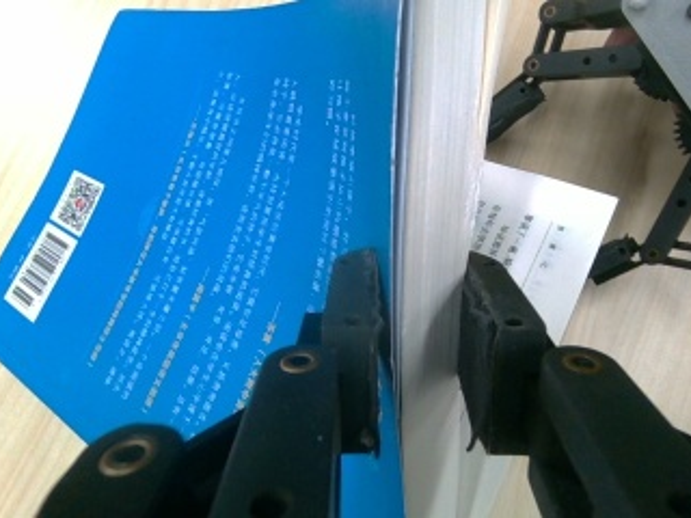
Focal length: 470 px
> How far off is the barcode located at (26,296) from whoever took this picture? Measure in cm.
Approximately 24.5 cm.
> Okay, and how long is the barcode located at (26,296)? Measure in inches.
It comes to about 1.8 in.
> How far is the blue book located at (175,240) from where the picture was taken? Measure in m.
Around 0.219 m.
